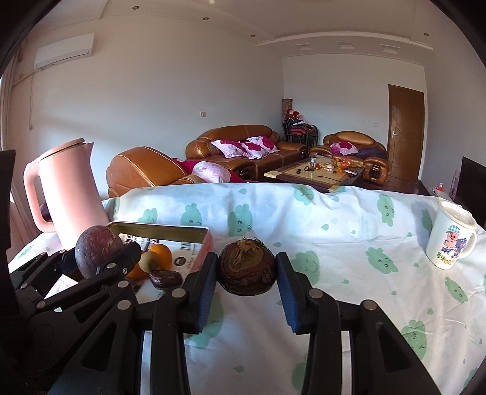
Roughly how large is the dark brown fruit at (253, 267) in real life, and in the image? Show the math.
Actual size ≈ 3.5 cm
Edge pixels: (218, 267), (275, 267)
Size in the image = 275 - 218 = 57 px
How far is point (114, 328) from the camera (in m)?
0.050
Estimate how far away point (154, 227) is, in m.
0.269
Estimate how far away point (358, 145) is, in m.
3.081
